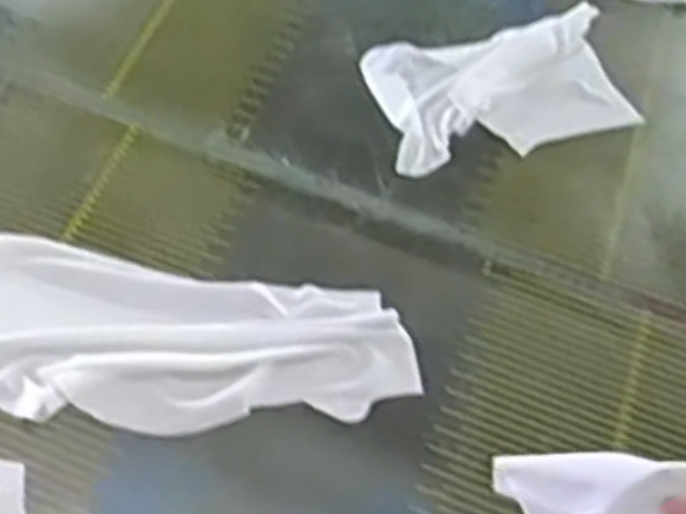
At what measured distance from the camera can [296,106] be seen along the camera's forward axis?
110.6 cm

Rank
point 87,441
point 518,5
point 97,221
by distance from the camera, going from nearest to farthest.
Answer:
point 87,441
point 97,221
point 518,5

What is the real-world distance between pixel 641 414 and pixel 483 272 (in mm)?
184

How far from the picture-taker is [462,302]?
3.310 feet

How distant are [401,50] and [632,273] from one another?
323mm

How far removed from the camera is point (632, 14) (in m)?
1.351

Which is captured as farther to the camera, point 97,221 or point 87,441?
point 97,221

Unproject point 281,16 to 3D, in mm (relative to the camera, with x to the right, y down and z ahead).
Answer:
(-74, -261, 1200)

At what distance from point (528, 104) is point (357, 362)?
1.272 feet

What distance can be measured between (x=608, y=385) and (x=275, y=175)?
35.3 centimetres

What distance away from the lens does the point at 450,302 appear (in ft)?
3.287

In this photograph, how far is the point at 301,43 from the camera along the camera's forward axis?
1.178 m

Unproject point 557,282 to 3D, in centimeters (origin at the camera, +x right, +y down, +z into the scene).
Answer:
(18.8, 2.7, 105.4)

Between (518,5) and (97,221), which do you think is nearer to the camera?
(97,221)

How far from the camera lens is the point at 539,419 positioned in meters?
0.963

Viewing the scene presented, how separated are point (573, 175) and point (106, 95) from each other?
1.573 feet

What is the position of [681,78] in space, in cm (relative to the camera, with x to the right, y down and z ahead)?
(35.4, -18.9, 131.5)

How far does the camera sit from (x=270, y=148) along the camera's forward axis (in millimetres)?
1060

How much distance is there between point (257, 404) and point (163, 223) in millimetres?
208

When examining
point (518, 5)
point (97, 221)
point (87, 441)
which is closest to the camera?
point (87, 441)

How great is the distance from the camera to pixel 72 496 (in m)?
0.776

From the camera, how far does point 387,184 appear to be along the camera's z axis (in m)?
1.072
